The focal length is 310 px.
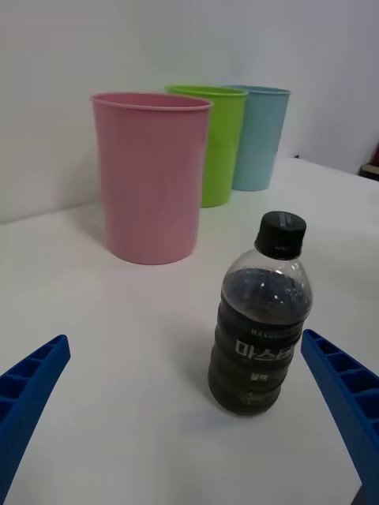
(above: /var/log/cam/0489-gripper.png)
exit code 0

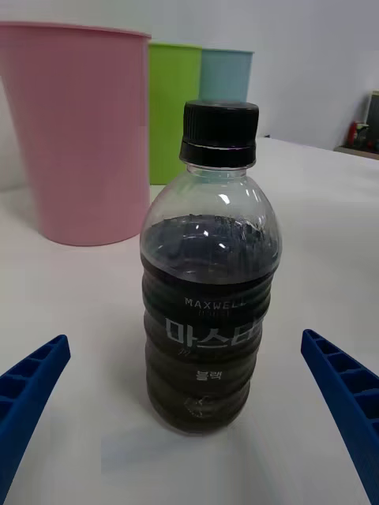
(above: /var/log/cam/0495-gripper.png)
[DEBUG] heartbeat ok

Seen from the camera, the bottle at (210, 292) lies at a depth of thirteen centimetres.
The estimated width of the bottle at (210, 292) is six centimetres.
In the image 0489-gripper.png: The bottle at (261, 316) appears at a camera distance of twenty-two centimetres.
